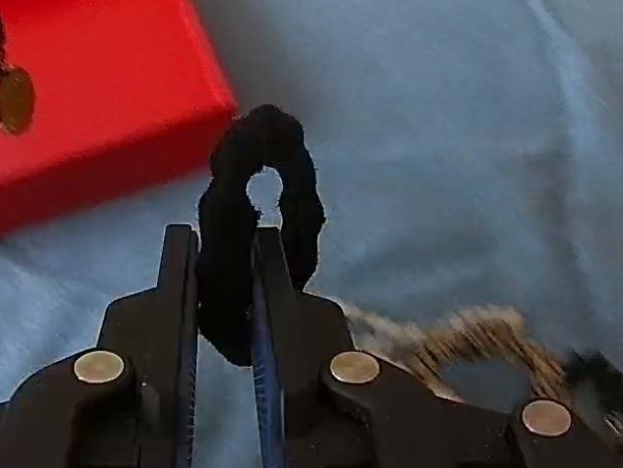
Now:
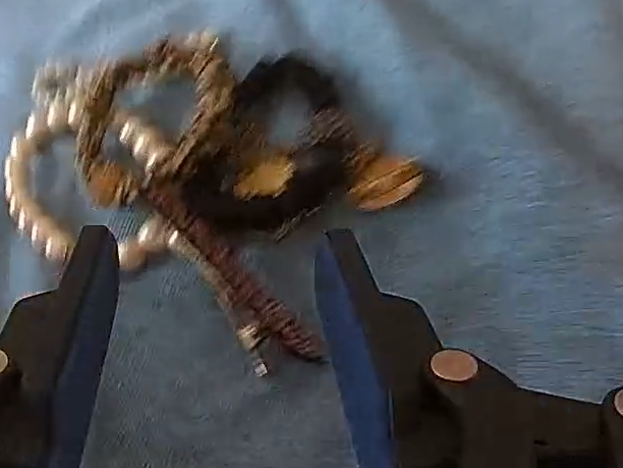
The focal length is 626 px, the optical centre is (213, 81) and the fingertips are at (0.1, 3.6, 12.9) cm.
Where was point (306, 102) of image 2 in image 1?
[597, 392]
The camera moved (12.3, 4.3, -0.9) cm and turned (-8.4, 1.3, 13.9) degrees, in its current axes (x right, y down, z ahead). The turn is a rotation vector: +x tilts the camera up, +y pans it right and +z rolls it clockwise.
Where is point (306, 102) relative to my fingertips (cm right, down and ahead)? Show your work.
Same point in image 1: (597, 392)
Lens distortion: too large to triangulate
Depth ≈ 19.3 cm
Right of the camera = (x - centre x) × depth / focal length = (306 - 213) × 19.3 / 626 = 2.9 cm
Down from the camera = (y - centre y) × depth / focal length = (102 - 81) × 19.3 / 626 = 0.6 cm
Offset = (right, down, depth) - fingertips = (2.9, 0.6, 19.3) - (0.1, 3.6, 12.9) = (2.8, -3.0, 6.4) cm
Between the fingers? no
